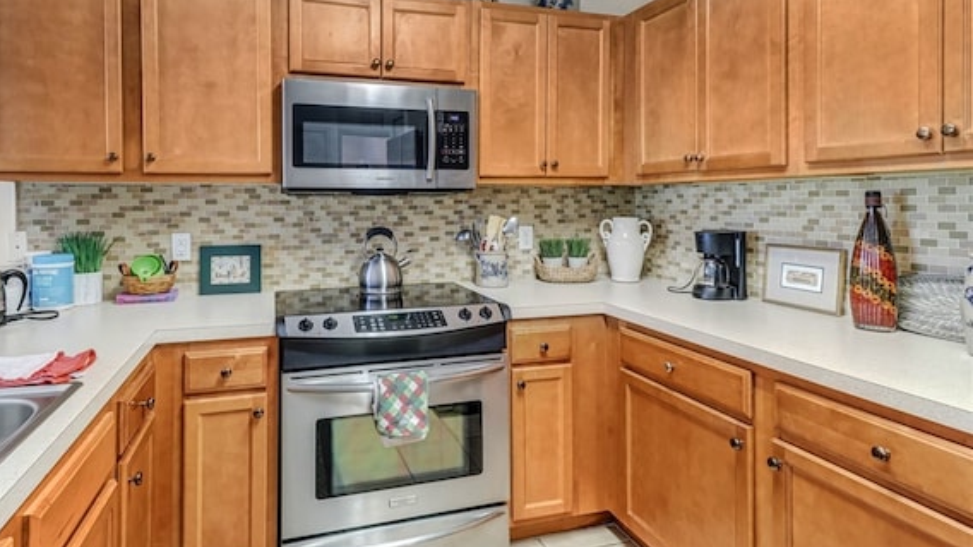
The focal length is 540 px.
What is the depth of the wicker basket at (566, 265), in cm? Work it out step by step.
Opposite edges: (533, 269), (599, 266)
True size ≈ 30.3 cm
Size in pixels = √((599 − 533)² + (269 − 266)²) = 66 px
Distance from the camera = focal length × true size / size in pixels = 540 × 30.3 / 66 = 247.9 cm
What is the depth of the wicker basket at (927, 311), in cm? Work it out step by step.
Opposite edges: (932, 273), (932, 337)
True size ≈ 17.9 cm
Size in pixels = 337 − 273 = 64 px
Distance from the camera = focal length × true size / size in pixels = 540 × 17.9 / 64 = 151.0 cm
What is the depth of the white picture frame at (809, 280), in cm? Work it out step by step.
Opposite edges: (763, 279), (845, 279)
True size ≈ 28.8 cm
Size in pixels = 845 − 763 = 82 px
Distance from the camera = focal length × true size / size in pixels = 540 × 28.8 / 82 = 189.7 cm
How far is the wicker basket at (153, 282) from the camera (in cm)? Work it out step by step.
Opposite edges: (120, 280), (176, 278)
True size ≈ 21.7 cm
Size in pixels = √((176 − 120)² + (280 − 278)²) = 56 px
Distance from the camera = focal length × true size / size in pixels = 540 × 21.7 / 56 = 209.2 cm
